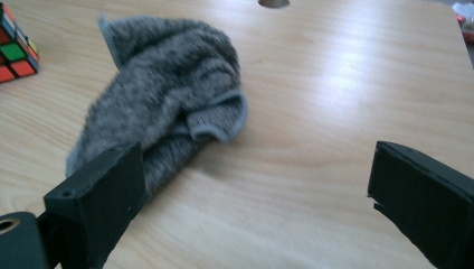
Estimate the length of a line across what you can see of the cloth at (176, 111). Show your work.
Physical size ≈ 10.2 cm
Edges: (102, 94), (242, 126)
Size in the image = √((242 - 102)² + (126 - 94)²) = 144 px
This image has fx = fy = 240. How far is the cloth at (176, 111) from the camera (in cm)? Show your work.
Distance from the camera = focal length · physical size / size in the image = 240 · 10.2 / 144 = 17.0 cm
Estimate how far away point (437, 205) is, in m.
0.06
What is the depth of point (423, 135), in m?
0.20
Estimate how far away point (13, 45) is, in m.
0.24
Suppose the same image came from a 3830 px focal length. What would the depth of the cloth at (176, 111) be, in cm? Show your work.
Distance from the camera = focal length · physical size / size in the image = 3830 · 10.2 / 144 = 271.3 cm
